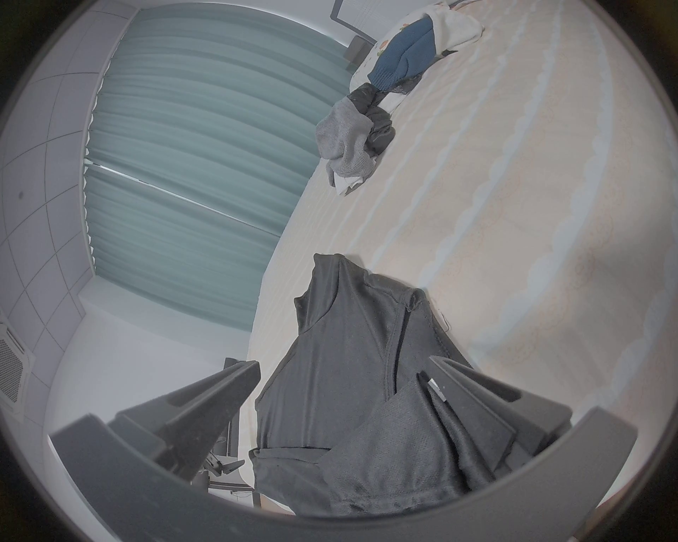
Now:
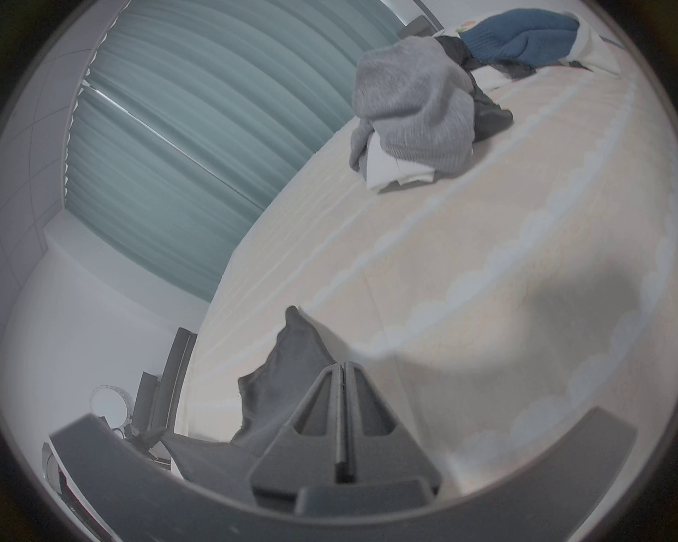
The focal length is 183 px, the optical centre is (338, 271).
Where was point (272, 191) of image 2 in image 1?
[283, 218]
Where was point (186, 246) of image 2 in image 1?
[219, 283]
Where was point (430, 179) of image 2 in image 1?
[361, 181]
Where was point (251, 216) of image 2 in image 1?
[270, 243]
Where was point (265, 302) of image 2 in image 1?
[301, 276]
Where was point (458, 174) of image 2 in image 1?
[370, 175]
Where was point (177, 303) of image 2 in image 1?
[219, 337]
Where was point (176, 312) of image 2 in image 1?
[219, 344]
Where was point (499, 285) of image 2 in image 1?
[378, 208]
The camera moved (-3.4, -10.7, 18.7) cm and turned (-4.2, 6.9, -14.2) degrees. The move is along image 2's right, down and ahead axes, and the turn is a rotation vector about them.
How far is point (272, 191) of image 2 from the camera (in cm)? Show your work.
Match in image 1: (283, 218)
Lens distortion: small
Without the rotation = (283, 218) rotated by (4.2, -6.9, 14.2) degrees = (274, 185)
Disparity in y = 185 - 191 = -6 px, too small to triangulate
Depth: about 133.7 cm
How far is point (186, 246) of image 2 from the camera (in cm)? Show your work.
Match in image 1: (219, 283)
Lens distortion: too large to triangulate
Depth: about 157.3 cm
